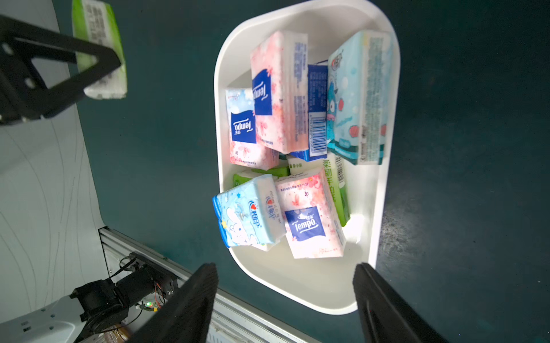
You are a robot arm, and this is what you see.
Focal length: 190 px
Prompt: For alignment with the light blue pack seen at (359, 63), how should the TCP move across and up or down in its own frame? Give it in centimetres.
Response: Right 4.3 cm, up 8.9 cm

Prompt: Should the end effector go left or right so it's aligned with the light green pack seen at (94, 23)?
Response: Left

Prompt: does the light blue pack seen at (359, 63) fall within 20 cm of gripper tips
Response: Yep

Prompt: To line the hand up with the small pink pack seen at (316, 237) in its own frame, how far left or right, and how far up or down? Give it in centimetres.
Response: Right 2.8 cm, down 4.5 cm

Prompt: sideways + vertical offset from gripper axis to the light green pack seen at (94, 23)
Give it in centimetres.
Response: Left 16.4 cm, up 11.8 cm

